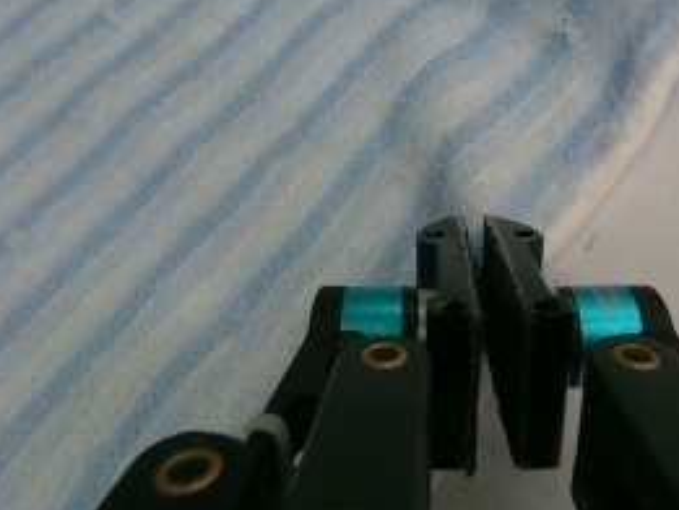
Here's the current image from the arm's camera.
Estimate depth: point (x=576, y=94).
Answer:
13.0 cm
Estimate depth: point (x=404, y=375).
Answer:
6.4 cm
Estimate depth: point (x=326, y=264).
Answer:
12.0 cm
